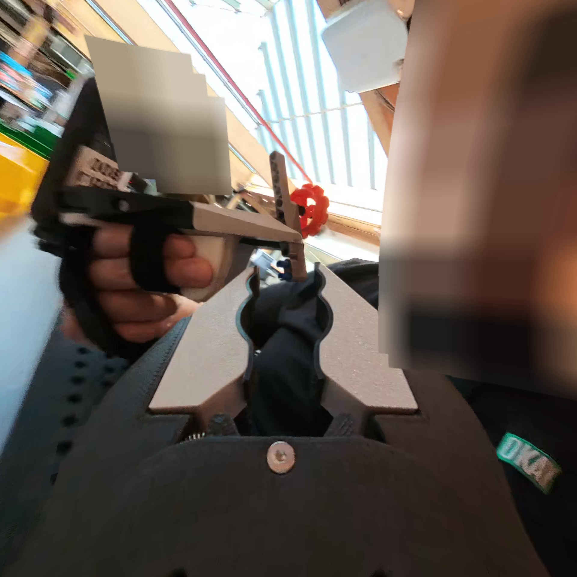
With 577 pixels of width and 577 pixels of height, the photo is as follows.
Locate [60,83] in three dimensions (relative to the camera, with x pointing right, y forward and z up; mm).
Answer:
(-4437, 4712, 3992)

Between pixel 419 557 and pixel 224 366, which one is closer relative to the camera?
pixel 419 557

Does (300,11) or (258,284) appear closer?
(258,284)

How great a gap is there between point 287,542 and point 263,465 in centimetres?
1.2

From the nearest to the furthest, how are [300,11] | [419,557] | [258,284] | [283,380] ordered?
[419,557], [258,284], [283,380], [300,11]

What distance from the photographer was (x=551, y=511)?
0.587 feet

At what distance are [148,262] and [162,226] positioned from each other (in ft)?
0.08

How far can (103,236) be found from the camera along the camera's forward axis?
14.7cm

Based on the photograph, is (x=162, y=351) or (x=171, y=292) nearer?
(x=162, y=351)

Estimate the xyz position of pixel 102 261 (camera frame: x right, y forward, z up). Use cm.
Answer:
(-11.6, 15.1, 1.7)

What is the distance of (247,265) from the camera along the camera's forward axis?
0.623 ft

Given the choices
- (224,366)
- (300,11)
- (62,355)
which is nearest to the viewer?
(224,366)

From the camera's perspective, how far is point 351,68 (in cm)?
191.4

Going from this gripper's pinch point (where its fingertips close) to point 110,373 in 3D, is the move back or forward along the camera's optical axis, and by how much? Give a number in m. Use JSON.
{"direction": "forward", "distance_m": 0.082}

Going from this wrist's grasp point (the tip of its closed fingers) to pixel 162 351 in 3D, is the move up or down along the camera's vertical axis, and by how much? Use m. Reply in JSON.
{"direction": "down", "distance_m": 0.035}

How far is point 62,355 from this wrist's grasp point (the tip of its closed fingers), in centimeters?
23.0

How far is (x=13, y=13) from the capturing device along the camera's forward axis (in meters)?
4.21

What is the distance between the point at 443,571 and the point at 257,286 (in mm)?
109

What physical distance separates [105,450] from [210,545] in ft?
0.11

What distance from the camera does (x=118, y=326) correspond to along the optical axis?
0.563 ft

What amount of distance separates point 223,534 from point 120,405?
42 millimetres

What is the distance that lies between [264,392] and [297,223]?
0.24 m

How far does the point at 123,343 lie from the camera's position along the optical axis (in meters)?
0.18

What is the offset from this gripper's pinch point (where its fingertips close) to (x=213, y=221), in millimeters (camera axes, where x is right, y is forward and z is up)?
(-42, -17, 23)

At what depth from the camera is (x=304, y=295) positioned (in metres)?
0.40

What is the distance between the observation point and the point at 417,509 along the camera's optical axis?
43 mm

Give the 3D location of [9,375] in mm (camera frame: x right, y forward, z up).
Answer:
(-228, 198, -71)
